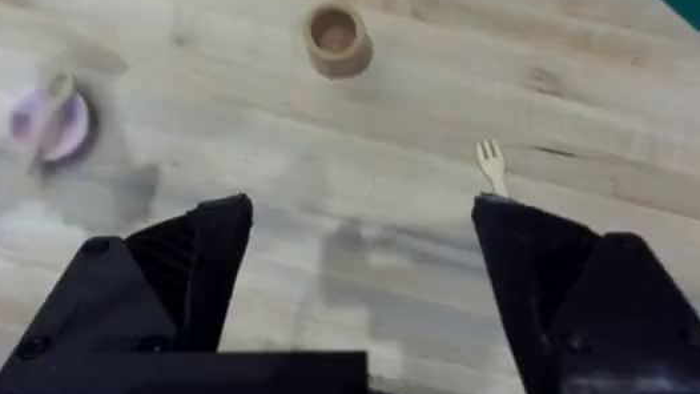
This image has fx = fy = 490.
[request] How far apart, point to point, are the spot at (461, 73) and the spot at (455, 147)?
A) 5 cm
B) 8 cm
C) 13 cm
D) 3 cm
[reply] B
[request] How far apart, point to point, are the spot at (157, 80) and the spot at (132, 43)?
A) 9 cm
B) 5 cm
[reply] B
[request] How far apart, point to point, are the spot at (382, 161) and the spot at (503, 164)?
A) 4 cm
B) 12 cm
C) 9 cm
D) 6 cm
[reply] B
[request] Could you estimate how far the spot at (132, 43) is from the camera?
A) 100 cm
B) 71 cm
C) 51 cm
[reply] C
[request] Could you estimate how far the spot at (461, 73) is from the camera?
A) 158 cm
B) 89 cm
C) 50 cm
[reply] C
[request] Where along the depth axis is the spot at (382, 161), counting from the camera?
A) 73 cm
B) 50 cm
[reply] B
